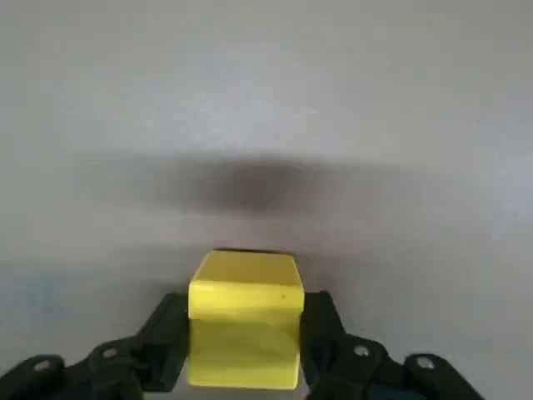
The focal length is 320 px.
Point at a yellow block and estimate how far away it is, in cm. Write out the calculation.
Location: (245, 295)
Endpoints: (189, 316), (298, 322)
Span in the image = sqrt((298 - 189)^2 + (322 - 316)^2) = 109 px
Real span ≈ 4.3 cm
Depth = focal length * real span / span in the image = 320 * 4.3 / 109 = 12.6 cm
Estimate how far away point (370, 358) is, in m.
0.10
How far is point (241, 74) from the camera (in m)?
0.18
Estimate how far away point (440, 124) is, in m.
0.18
